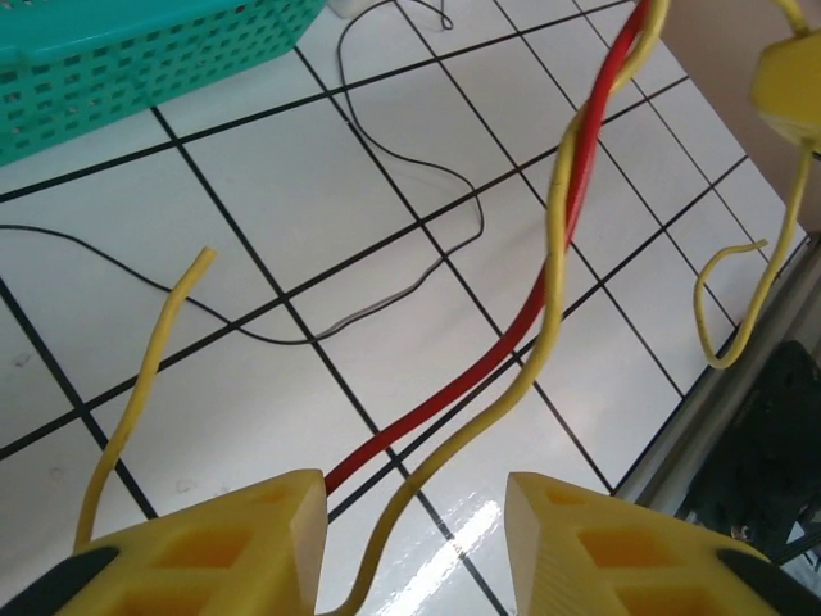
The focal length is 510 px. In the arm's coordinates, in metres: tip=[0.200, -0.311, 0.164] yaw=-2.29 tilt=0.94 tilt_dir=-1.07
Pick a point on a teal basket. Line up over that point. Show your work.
Teal basket: pixel (84, 63)
Spot straight below the gripper: (263, 513)
Offset right in the picture ≈ -0.096 m
Offset up in the picture ≈ 0.150 m
Picture right, in the arm's axes = (cos(yaw), sin(yaw)) = (cos(-2.29), sin(-2.29)) = (-0.659, -0.752)
Picture up, in the arm's axes = (-sin(yaw), cos(yaw)) = (0.752, -0.659)
Move = offset right × picture right + offset up × picture up = -0.096 × (-0.659, -0.752) + 0.150 × (0.752, -0.659) = (0.176, -0.027) m
Goal = tip + move = (0.200, -0.311) + (0.176, -0.027) = (0.376, -0.338) m
Length of the move = √(0.176² + (-0.027)²) = 0.178 m
Lined up before moving (within 0.02 m)? 0.178 ≥ 0.02, so no
